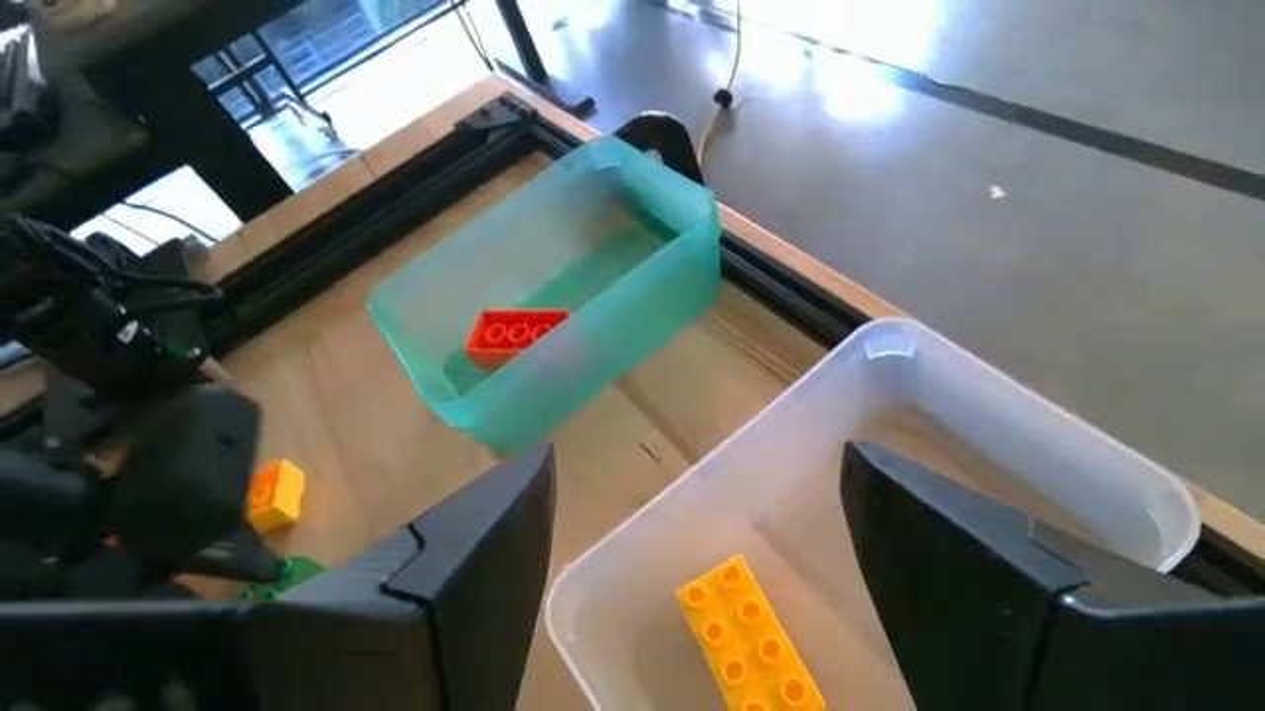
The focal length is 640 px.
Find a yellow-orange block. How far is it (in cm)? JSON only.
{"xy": [765, 682], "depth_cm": 23.3}
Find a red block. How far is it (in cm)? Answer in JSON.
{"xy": [506, 328], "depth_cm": 40.6}
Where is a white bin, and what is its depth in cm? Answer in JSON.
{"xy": [898, 392], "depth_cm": 29.3}
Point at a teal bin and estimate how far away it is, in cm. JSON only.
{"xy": [595, 245], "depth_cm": 45.0}
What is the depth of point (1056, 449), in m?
0.228
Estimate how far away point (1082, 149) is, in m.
1.524
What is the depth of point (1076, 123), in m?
1.584
